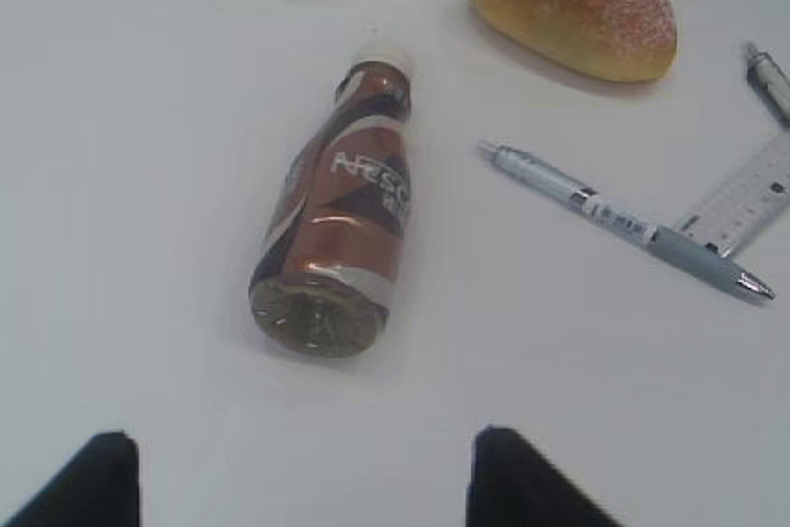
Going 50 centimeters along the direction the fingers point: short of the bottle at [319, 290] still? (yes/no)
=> no
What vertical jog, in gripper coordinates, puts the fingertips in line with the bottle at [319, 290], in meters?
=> down 0.07 meters
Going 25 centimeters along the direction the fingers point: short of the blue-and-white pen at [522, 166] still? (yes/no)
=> yes
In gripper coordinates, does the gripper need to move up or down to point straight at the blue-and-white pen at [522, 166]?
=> down
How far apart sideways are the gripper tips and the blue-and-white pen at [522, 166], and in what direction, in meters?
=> right 0.11 meters
